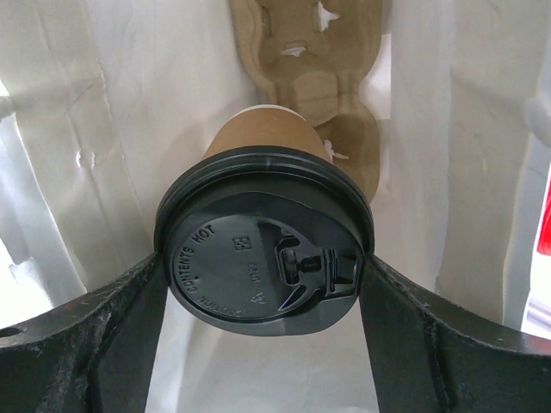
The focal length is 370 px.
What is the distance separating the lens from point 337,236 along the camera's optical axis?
0.13 metres

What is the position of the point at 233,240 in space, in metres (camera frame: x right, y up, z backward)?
(-0.015, -0.012, -0.131)

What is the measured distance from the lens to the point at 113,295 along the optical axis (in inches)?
3.80

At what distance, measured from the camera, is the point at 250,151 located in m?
0.13

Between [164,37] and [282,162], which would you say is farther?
[164,37]

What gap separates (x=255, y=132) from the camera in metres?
0.16

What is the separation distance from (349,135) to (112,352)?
8.16 inches

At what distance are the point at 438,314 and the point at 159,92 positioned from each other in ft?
0.59

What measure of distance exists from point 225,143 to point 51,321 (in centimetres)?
9.5

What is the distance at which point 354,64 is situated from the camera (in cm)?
23.1

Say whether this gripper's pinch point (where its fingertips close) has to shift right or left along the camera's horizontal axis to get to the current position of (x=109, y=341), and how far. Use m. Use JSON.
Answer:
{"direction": "left", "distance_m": 0.035}

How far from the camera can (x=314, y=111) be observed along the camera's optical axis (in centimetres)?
24.2

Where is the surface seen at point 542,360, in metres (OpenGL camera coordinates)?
(0.035, -0.020, -0.048)

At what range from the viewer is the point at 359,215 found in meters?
0.13

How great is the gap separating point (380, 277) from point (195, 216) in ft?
0.21

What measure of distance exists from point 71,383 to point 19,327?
0.02 metres

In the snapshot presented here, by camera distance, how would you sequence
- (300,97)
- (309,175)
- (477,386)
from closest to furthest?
(477,386) < (309,175) < (300,97)

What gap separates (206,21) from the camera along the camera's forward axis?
8.40 inches

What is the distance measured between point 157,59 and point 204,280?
12.8 cm

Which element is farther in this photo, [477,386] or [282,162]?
[282,162]

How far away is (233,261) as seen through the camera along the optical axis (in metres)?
0.14

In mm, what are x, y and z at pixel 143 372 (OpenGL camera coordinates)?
(-40, -50, -112)

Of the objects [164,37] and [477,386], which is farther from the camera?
[164,37]

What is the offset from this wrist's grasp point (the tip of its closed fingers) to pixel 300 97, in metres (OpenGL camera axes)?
(0.020, 0.090, -0.087)

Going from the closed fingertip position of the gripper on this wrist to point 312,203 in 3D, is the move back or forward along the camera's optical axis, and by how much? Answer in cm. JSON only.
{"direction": "back", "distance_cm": 2.5}

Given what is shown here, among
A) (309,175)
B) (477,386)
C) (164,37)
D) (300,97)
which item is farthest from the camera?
(300,97)

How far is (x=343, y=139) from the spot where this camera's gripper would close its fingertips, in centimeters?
13.8
